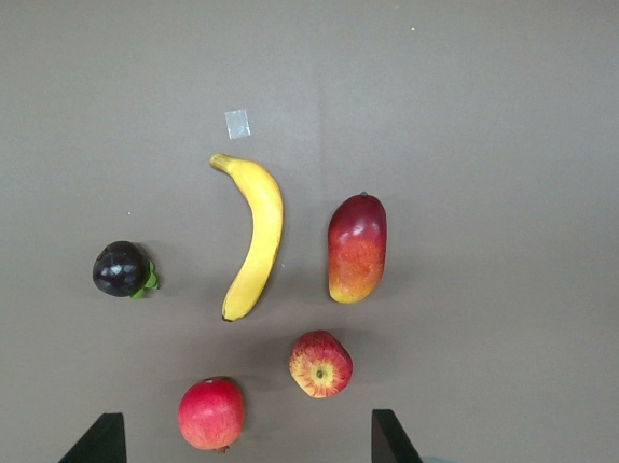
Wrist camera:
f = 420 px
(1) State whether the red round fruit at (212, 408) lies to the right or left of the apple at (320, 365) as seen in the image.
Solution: left
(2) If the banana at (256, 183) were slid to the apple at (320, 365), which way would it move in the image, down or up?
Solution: down
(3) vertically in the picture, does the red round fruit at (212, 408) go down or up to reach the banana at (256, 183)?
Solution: up
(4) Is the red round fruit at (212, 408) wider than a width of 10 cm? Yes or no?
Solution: no
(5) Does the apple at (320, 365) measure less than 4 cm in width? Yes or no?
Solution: no
